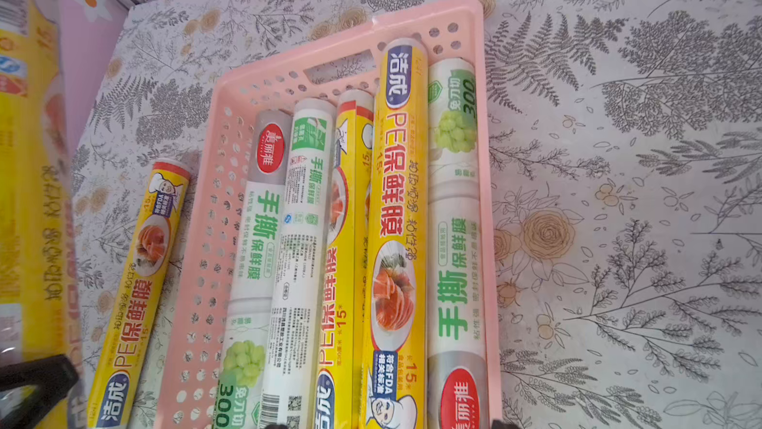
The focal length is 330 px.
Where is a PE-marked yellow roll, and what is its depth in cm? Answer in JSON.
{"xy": [396, 262], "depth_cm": 21.9}
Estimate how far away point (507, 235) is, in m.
0.27
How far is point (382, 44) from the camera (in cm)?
27.3
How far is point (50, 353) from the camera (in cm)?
17.3
